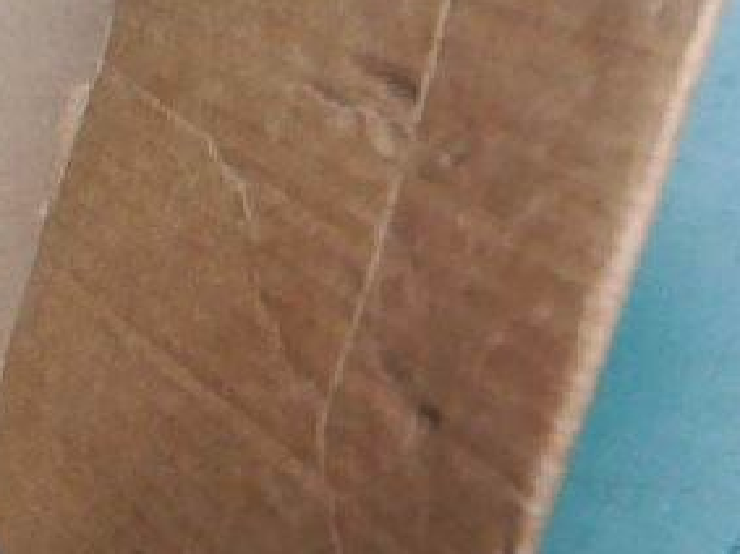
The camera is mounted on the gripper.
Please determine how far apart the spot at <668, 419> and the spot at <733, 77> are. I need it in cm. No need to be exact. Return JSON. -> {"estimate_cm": 6}
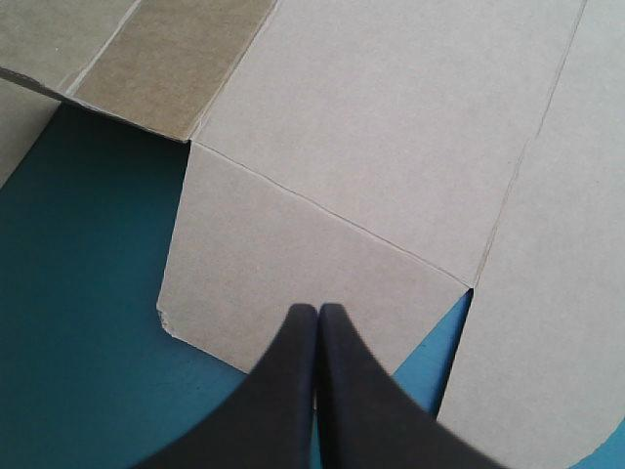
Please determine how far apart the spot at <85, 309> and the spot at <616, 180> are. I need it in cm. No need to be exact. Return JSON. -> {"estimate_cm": 34}
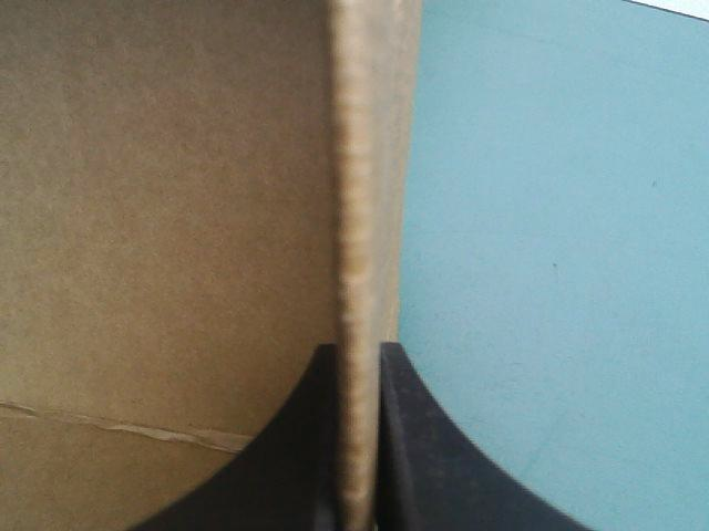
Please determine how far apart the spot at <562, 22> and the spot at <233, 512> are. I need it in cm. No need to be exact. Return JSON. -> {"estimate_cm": 42}
